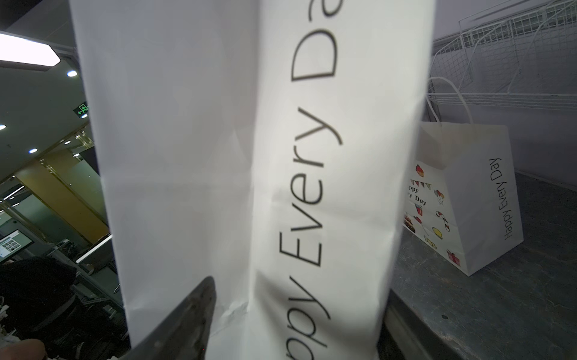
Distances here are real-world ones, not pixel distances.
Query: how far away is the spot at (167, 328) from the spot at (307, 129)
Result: 78 mm.
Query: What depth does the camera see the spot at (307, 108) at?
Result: 66 mm.
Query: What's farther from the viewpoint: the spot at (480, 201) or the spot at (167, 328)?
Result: The spot at (480, 201).
